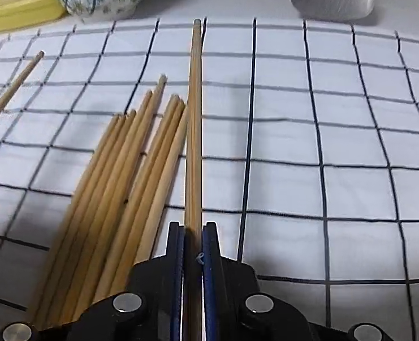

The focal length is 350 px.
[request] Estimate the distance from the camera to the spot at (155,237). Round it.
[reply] 19 cm
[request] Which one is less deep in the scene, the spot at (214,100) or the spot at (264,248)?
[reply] the spot at (264,248)
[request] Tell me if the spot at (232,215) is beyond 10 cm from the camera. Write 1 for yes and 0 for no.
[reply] 1
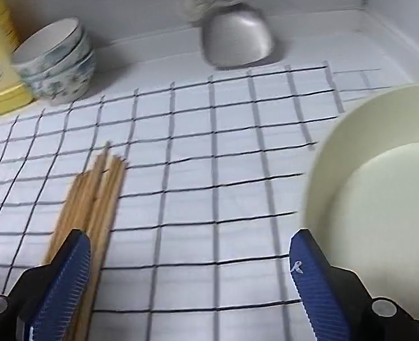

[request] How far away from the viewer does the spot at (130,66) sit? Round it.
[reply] 53 cm
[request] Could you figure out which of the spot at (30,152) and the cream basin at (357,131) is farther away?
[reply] the spot at (30,152)
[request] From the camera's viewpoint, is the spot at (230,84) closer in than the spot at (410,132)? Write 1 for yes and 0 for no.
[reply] 0
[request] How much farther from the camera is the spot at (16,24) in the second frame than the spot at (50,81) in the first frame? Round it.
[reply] 18 cm
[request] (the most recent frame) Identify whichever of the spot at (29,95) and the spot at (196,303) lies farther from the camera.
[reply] the spot at (29,95)
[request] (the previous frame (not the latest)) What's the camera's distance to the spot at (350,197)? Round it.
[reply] 20 cm
